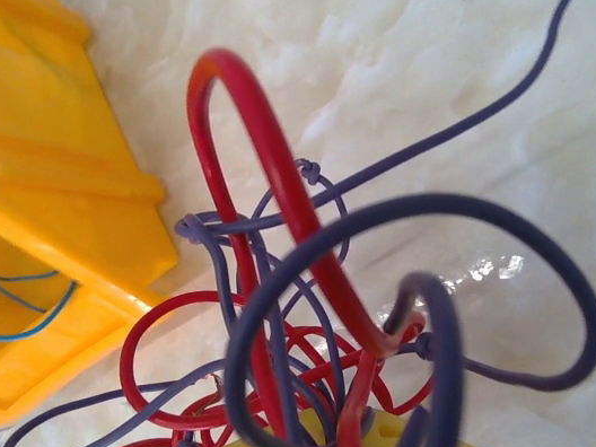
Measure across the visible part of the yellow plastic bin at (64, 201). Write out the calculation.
Actual span ~ 16.1 cm
Opposite edges: (73, 12), (73, 376)
Apparent span = 376 - 12 = 364 px
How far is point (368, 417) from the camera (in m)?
0.082
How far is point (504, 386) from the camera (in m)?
0.137
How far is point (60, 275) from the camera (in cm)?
22.2
